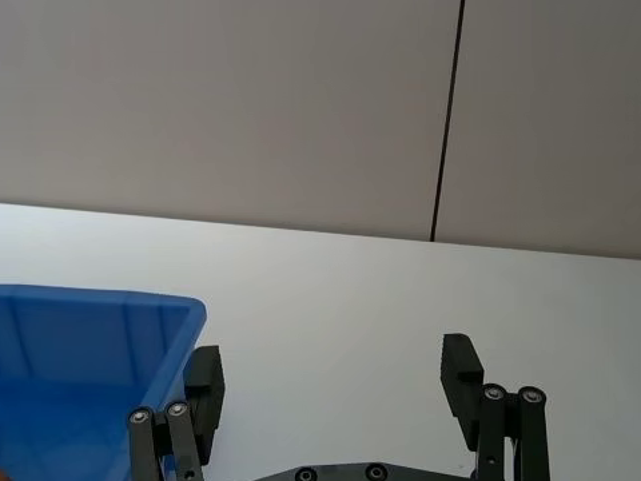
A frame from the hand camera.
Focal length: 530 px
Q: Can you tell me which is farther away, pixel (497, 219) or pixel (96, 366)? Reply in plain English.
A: Comparing how far pixel (497, 219) and pixel (96, 366) are from the camera, the farther is pixel (497, 219).
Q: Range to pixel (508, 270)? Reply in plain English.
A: From the viewpoint of this photo, pixel (508, 270) is 0.493 m away.
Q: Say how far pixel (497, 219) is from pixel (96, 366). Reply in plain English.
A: The distance from pixel (497, 219) to pixel (96, 366) is 0.398 m.
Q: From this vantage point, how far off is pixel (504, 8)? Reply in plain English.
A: Pixel (504, 8) has a depth from the camera of 0.449 m.
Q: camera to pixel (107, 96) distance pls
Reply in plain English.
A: The range from the camera to pixel (107, 96) is 0.534 m.
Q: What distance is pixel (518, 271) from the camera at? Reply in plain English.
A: The camera sees pixel (518, 271) at a depth of 0.493 m.
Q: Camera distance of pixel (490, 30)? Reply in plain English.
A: The image puts pixel (490, 30) at a depth of 0.459 m.
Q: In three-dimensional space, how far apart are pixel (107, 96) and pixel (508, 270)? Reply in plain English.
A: As the crow flies, pixel (107, 96) to pixel (508, 270) is 0.435 m.
